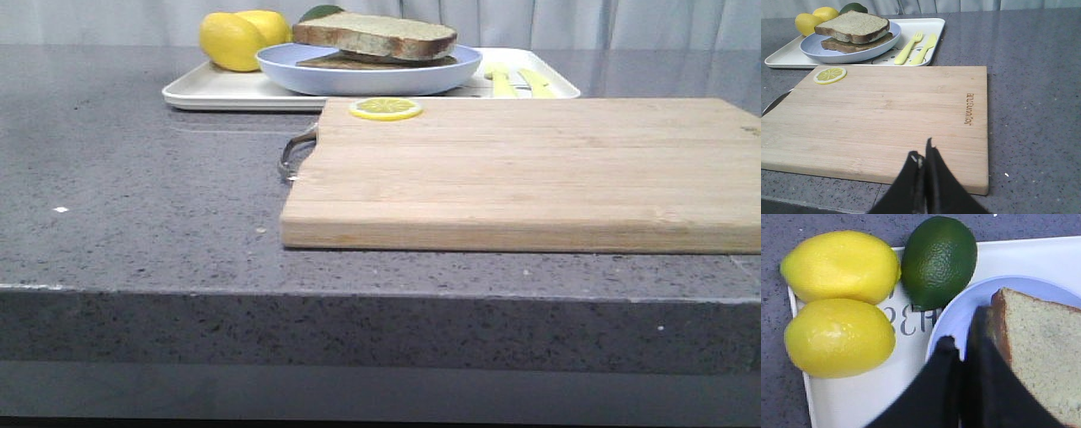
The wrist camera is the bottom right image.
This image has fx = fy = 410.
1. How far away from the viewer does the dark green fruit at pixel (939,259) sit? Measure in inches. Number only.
13.3
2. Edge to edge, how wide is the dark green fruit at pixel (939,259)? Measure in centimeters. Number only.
6.3
